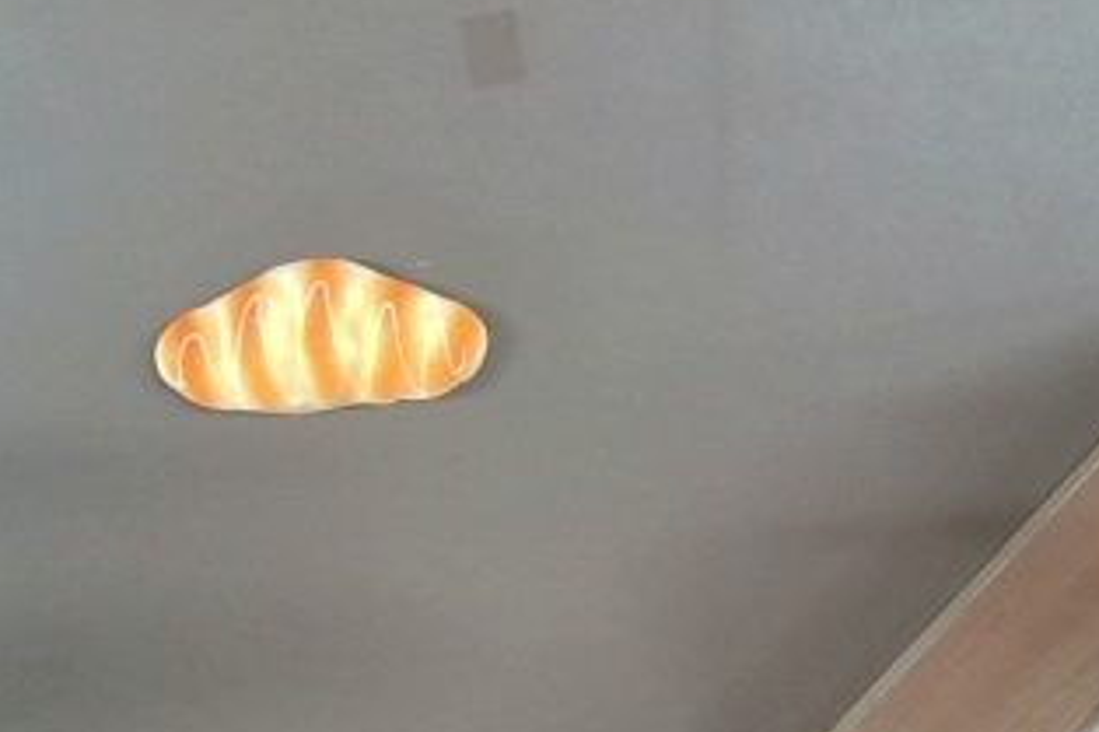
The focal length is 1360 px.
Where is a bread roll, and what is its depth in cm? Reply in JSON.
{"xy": [320, 341], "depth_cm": 53.9}
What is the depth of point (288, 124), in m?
0.558
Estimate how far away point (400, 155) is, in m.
0.560
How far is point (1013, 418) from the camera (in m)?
0.578
